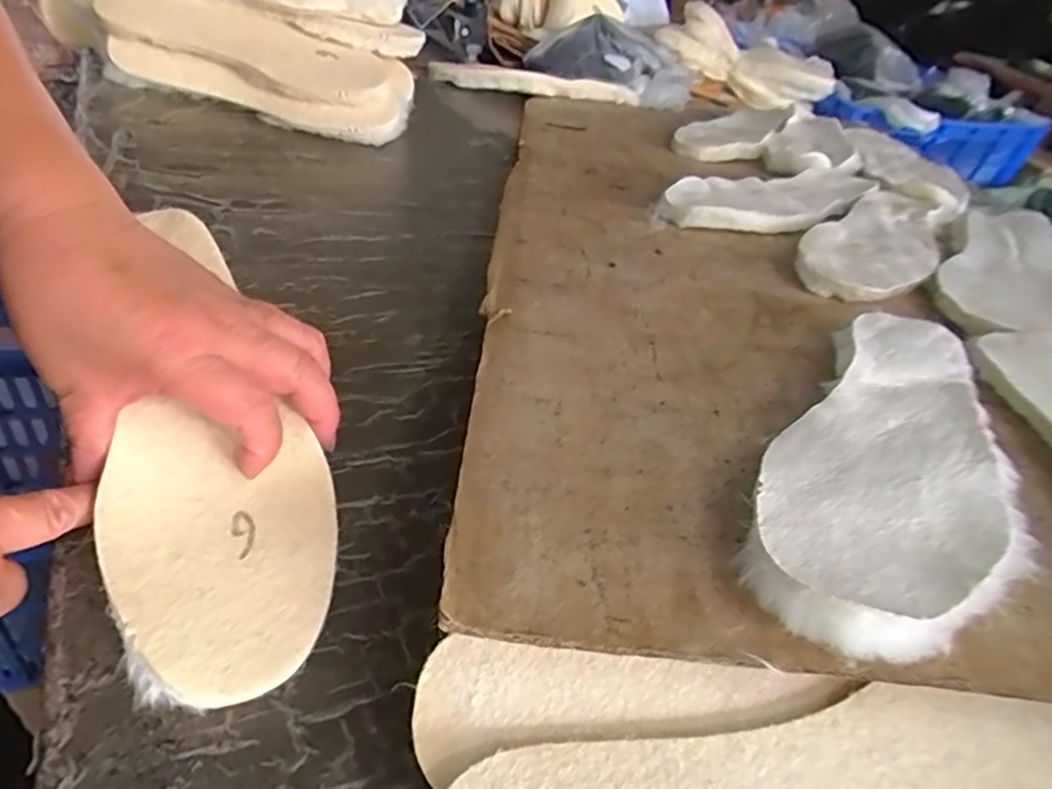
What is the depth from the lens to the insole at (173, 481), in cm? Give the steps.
Edges: (193, 214), (190, 709)
Physical size parallel to the image plane ≈ 23.4 cm
Size in the image = √((193 - 190)² + (709 - 214)²) = 495 px
Focal length ≈ 660 px
Distance = focal length × physical size / size in the image = 660 × 23.4 / 495 = 31.2 cm
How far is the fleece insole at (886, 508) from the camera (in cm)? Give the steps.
Edges: (890, 313), (890, 663)
Physical size parallel to the image plane ≈ 16.7 cm
Size in the image = 663 - 313 = 350 px
Distance = focal length × physical size / size in the image = 660 × 16.7 / 350 = 31.5 cm
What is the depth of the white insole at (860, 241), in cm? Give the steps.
Edges: (796, 252), (940, 252)
Physical size parallel to the image plane ≈ 12.5 cm
Size in the image = 940 - 796 = 144 px
Distance = focal length × physical size / size in the image = 660 × 12.5 / 144 = 57.3 cm
